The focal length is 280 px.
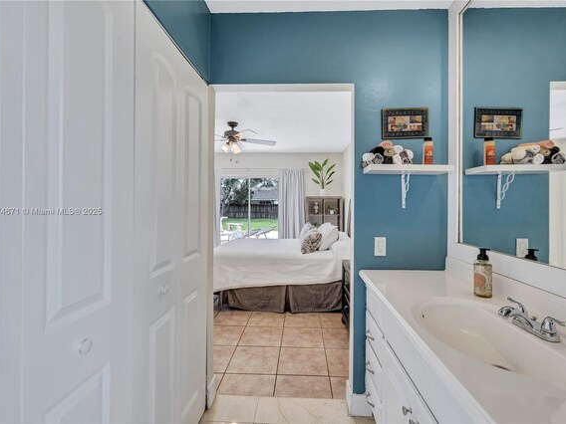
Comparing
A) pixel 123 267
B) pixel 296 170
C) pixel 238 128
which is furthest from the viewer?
pixel 296 170

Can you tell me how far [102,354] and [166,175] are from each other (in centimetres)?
71

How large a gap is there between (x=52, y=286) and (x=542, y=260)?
1.68 m

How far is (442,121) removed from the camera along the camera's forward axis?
5.68 feet

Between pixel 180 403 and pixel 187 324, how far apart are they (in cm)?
38

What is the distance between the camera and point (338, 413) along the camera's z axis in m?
1.78

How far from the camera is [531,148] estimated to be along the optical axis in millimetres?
1199

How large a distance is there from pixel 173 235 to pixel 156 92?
0.62 metres

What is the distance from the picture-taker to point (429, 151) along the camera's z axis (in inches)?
64.9

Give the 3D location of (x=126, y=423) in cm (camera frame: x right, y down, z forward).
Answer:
(-54, 73, 98)

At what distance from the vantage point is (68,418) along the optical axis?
29.3 inches

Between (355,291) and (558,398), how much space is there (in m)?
1.20

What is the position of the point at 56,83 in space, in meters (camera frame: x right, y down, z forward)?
(-0.55, -0.31, 0.70)

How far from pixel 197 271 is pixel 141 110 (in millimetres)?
903

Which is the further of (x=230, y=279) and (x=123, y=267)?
(x=230, y=279)

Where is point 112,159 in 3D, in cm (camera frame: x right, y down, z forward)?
(-54, -16, 90)

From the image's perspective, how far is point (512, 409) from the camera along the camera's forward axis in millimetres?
559

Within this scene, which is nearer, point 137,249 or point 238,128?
point 137,249

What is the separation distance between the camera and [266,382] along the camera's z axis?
211cm

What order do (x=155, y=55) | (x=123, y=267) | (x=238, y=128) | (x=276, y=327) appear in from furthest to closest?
1. (x=238, y=128)
2. (x=276, y=327)
3. (x=155, y=55)
4. (x=123, y=267)

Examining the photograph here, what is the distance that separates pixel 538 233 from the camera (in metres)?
1.16

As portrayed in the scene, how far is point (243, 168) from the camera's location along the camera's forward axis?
6.80m

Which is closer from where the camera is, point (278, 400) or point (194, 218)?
point (194, 218)
